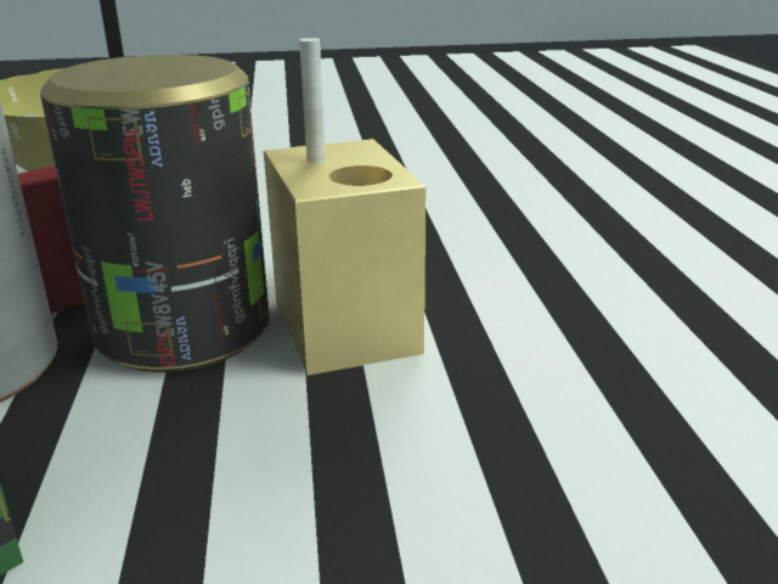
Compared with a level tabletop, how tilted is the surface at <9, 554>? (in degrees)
90°
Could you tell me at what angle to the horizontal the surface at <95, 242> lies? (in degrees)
90°
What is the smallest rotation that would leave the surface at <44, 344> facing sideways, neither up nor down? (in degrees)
0°
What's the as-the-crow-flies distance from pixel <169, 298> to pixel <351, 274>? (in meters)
0.068 metres
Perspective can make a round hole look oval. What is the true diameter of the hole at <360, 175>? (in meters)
0.024 metres
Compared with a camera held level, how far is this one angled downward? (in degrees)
27°
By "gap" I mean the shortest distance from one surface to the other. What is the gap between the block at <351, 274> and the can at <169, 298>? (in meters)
0.006 metres
